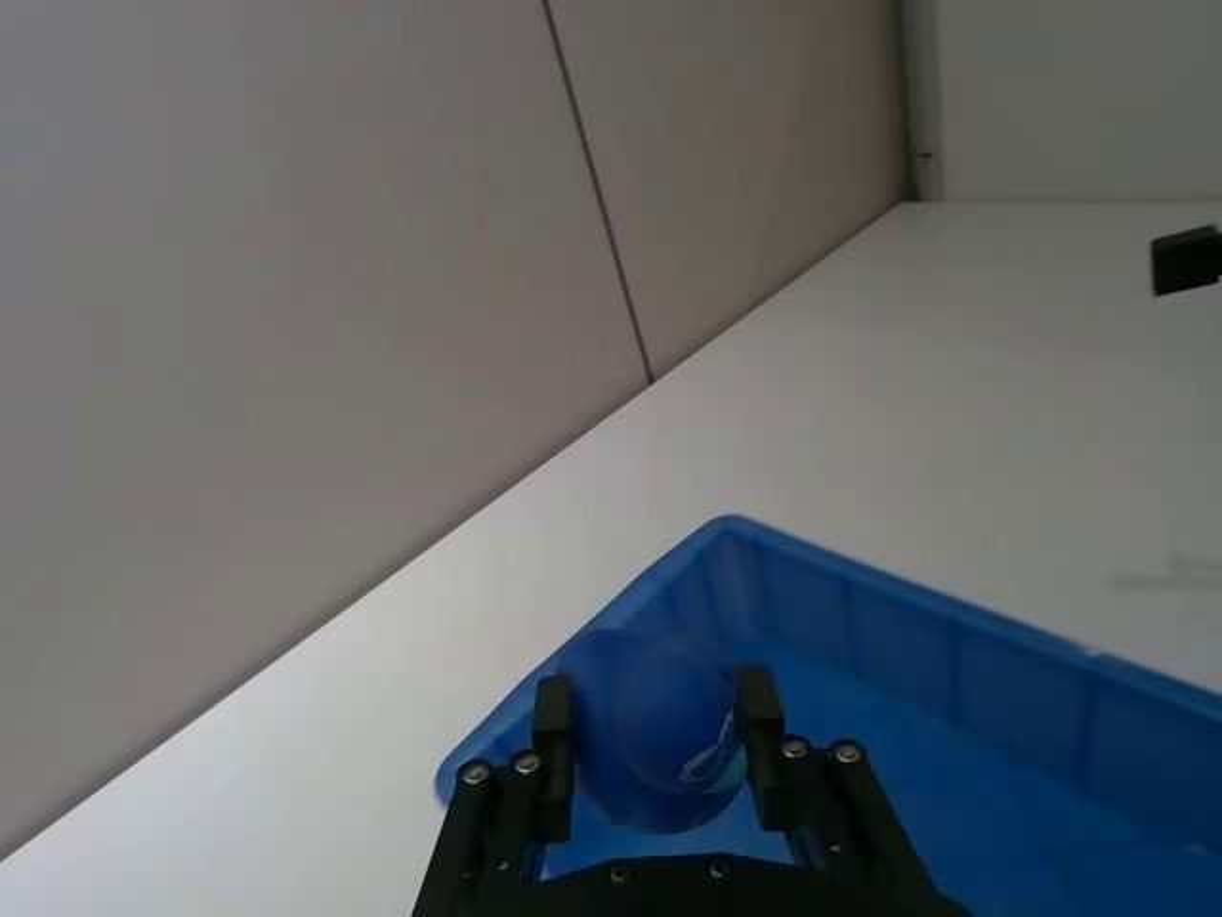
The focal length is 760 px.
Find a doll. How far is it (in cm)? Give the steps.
Location: (648, 736)
Edges: (640, 635), (661, 832)
Size in the image = sqrt((661 - 640)^2 + (832 - 635)^2) = 198 px
Real size ≈ 4.0 cm
Depth = focal length * real size / size in the image = 760 * 4.0 / 198 = 15.4 cm
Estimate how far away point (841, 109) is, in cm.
71.0
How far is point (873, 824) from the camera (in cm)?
13.0
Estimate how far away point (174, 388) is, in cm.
38.0
